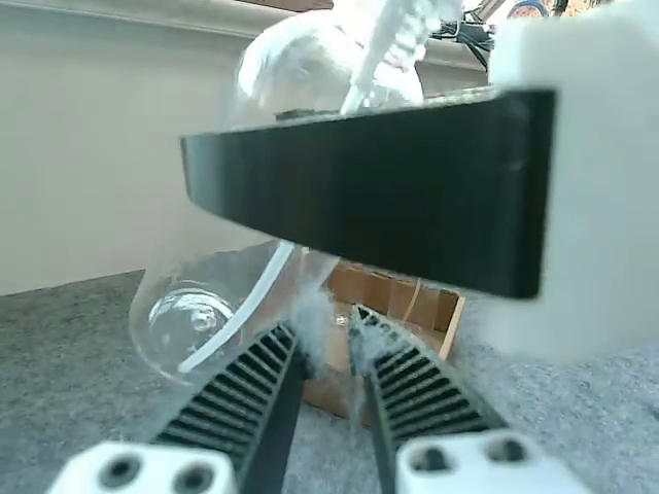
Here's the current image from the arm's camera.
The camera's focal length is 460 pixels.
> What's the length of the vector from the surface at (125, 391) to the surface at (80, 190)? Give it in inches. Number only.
8.0
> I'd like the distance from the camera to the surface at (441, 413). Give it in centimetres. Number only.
8.9
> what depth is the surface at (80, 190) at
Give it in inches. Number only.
16.8
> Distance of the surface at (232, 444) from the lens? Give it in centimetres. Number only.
8.5
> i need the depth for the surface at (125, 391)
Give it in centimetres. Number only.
31.9
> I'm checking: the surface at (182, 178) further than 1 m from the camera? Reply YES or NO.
NO
